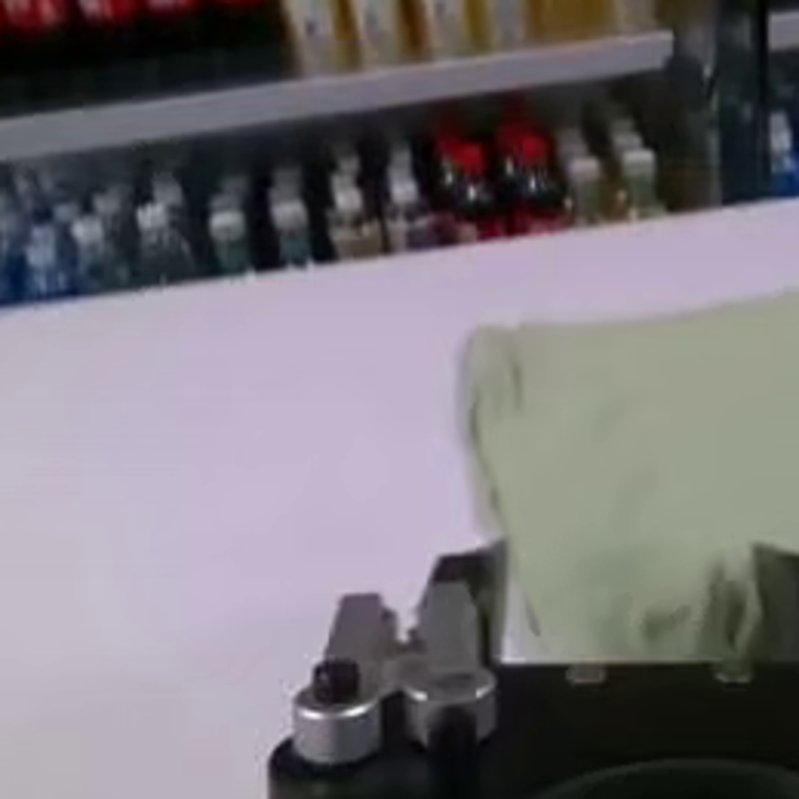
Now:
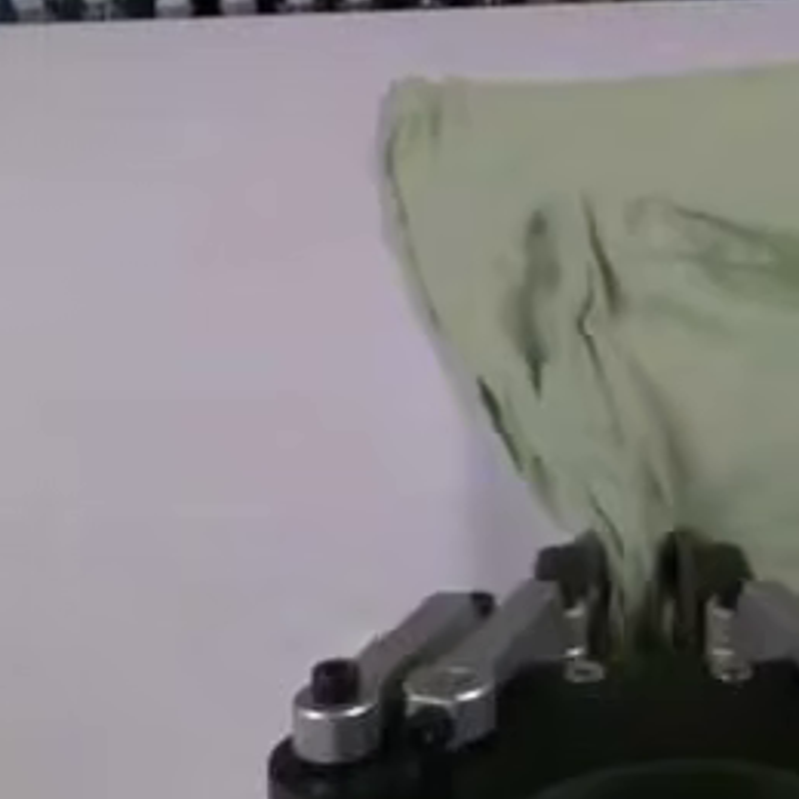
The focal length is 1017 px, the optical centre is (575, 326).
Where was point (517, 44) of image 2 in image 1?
[586, 271]
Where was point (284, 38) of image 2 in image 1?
[353, 288]
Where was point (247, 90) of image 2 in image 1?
[322, 353]
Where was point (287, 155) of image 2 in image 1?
[370, 427]
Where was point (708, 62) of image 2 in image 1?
[790, 274]
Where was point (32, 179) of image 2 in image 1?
[111, 481]
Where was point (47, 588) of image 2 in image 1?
out of view
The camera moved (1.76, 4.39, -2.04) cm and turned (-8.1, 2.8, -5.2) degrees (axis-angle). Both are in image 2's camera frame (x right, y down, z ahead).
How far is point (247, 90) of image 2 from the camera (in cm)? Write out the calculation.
In image 1: (322, 353)
Lens distortion: small
Without the rotation = (322, 353) rotated by (8.1, -2.8, 5.2) degrees = (271, 182)
Parallax in y = 182 - 90 = 92 px
Pixels from centre = 182 - 326 = -144 px
Depth = (focal length * move down - pixels from centre * move ahead) / parallax = (1017 * 4.39 - (-144) * (-2.04)) / 92 = (4464.63 - 293.76) / 92 = 4170.87 / 92 = 45.3 cm
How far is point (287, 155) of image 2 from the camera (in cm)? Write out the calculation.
In image 1: (370, 427)
Lens distortion: small
Without the rotation = (370, 427) rotated by (8.1, -2.8, 5.2) degrees = (316, 262)
Parallax in y = 262 - 155 = 107 px
Pixels from centre = 262 - 326 = -64 px
Depth = (focal length * move down - pixels from centre * move ahead) / parallax = (1017 * 4.39 - (-64) * (-2.04)) / 107 = (4464.63 - 130.56) / 107 = 4334.07 / 107 = 40.5 cm
